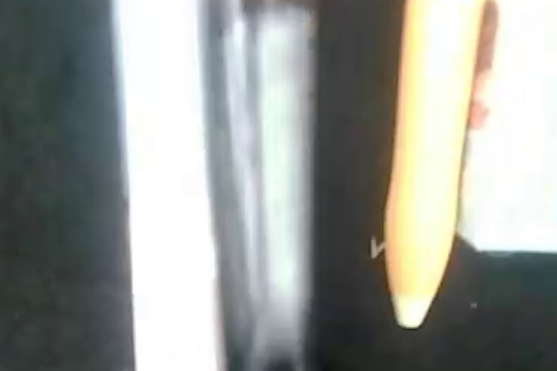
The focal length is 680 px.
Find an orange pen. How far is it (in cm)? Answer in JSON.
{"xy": [436, 104], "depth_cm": 10.6}
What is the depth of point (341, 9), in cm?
10.7
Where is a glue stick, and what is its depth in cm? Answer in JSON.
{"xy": [550, 76], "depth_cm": 10.7}
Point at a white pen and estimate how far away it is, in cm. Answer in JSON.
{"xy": [163, 210], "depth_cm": 9.0}
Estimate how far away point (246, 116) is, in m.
0.089
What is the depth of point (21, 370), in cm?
12.1
